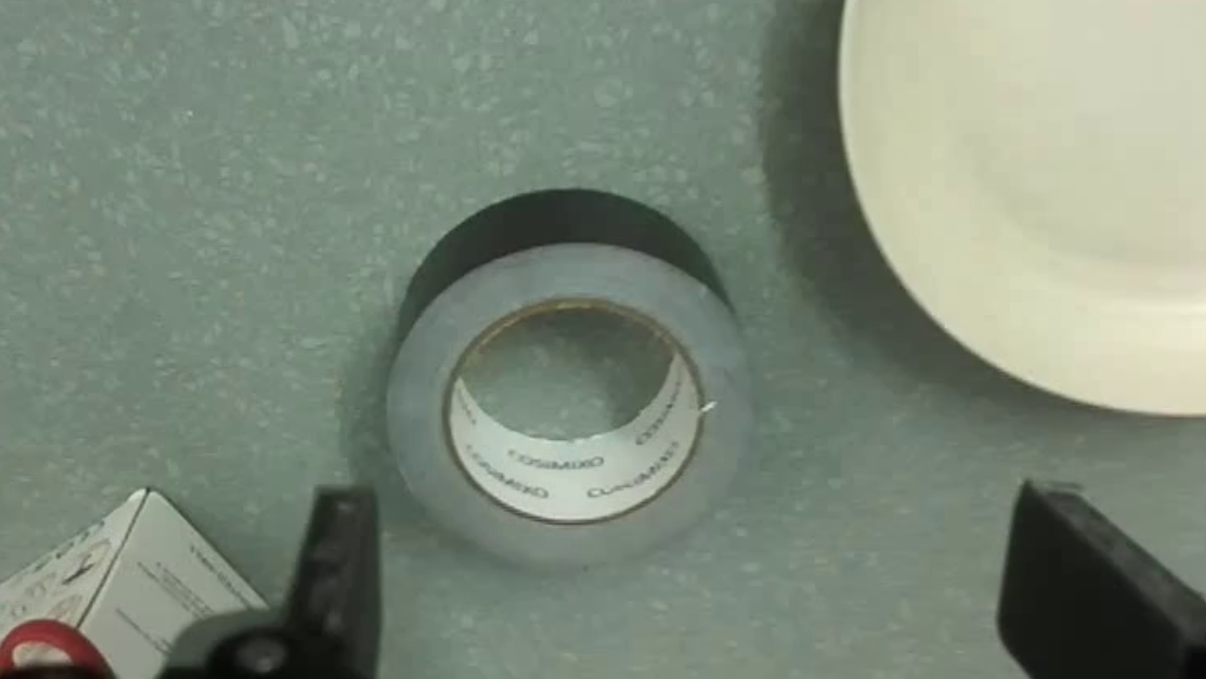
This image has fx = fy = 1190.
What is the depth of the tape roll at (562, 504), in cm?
39.6
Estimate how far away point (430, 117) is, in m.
0.39
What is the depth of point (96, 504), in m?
0.46
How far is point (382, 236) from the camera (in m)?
0.41
